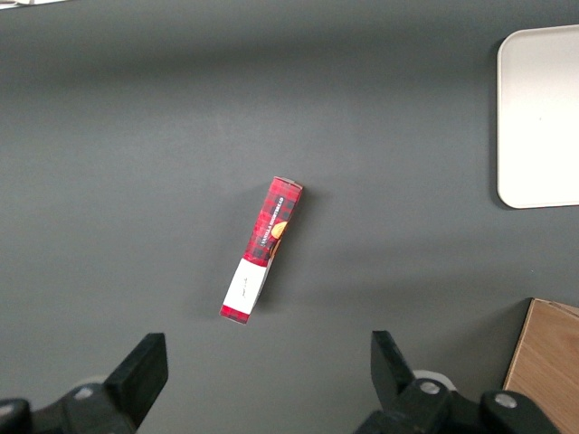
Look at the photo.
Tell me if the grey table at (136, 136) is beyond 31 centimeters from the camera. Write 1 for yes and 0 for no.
1

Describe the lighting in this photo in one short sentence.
The lighting is soft and somewhat dim, with gentle shadows beside the objects.

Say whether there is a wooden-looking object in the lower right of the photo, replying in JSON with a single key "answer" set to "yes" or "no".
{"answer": "yes"}

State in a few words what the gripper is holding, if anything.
nothing

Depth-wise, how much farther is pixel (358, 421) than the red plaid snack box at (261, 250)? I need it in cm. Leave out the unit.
14.9

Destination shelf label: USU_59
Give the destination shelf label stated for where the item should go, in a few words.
USU_59

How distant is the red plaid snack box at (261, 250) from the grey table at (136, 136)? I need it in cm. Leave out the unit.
27.4

